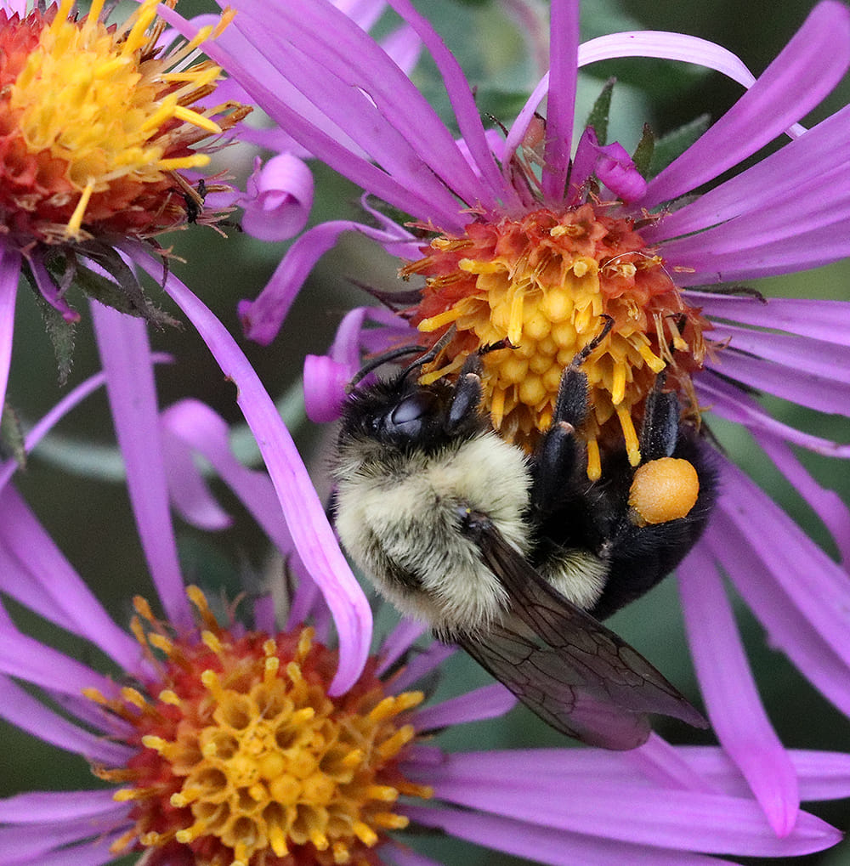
depth at the bumblebee - 5 cm
pixel (142, 44) distance from lens - 5 cm
pixel (567, 244) depth from viewpoint - 5 cm
measured depth of pixel (357, 438) - 5 cm
estimated depth of pixel (714, 555) - 6 cm
